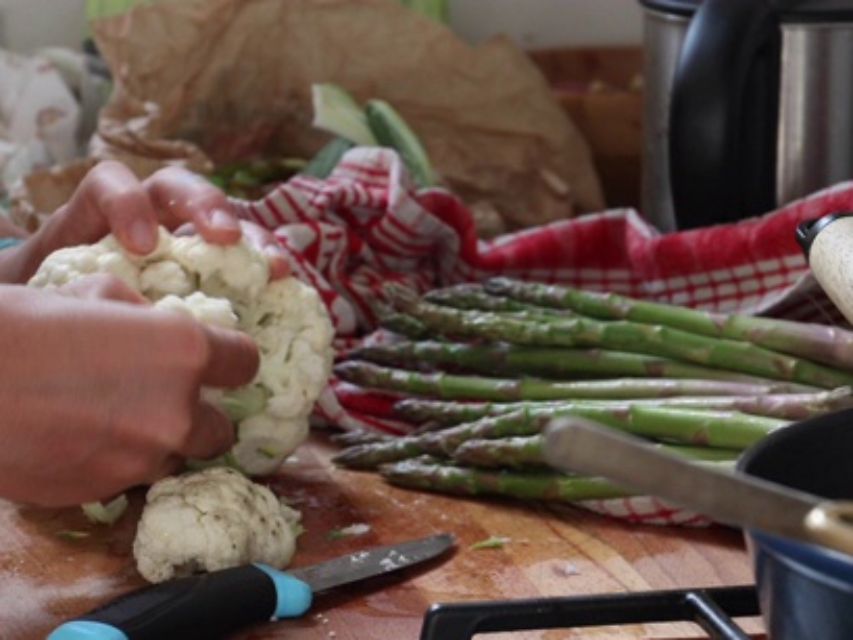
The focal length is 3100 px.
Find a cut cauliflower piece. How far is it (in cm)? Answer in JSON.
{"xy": [230, 307], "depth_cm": 133.5}
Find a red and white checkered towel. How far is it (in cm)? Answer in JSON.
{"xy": [651, 261], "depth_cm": 156.7}
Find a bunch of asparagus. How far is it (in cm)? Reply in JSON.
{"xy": [589, 374], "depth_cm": 142.1}
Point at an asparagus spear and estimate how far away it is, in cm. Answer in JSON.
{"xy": [635, 342], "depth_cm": 140.5}
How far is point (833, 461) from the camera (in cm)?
109.4
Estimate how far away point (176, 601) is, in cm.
117.8
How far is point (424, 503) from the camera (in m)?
1.362
